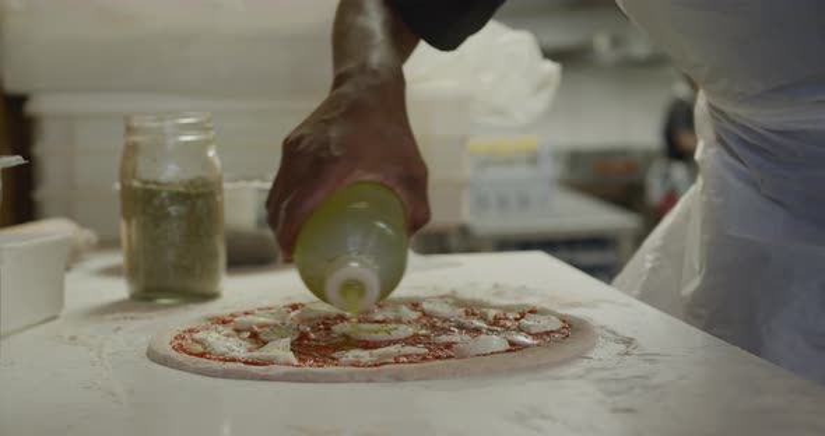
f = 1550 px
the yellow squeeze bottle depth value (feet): 3.7
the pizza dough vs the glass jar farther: glass jar
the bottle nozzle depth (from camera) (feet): 3.7
